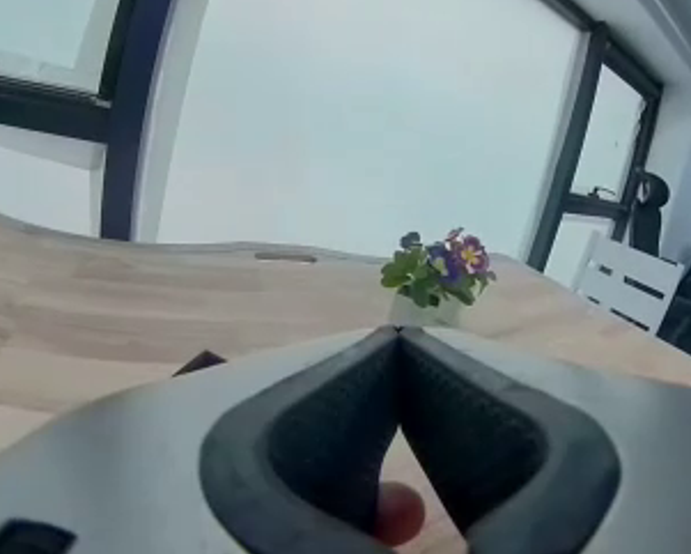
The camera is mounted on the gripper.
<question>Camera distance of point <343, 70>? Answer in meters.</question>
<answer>0.87 m</answer>
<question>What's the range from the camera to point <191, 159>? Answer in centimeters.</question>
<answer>86 cm</answer>
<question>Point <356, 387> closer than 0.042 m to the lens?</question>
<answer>no</answer>
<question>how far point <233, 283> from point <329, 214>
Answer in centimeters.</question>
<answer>59 cm</answer>
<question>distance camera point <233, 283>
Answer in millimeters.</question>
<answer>552 mm</answer>
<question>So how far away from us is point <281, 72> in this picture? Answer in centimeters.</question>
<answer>82 cm</answer>
